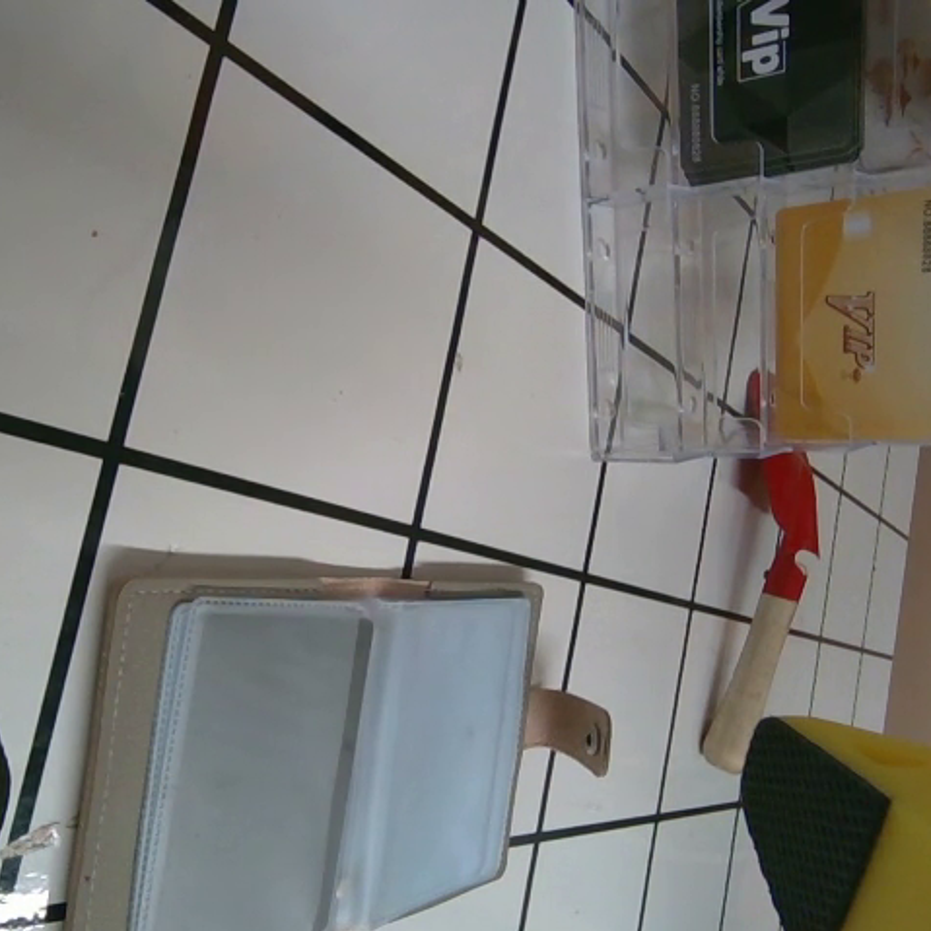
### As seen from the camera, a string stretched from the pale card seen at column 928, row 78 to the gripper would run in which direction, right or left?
left

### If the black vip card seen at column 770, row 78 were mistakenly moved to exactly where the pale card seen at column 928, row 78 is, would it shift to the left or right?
right

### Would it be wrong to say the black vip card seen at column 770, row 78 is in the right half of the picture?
no

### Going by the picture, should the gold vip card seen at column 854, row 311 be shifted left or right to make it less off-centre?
left

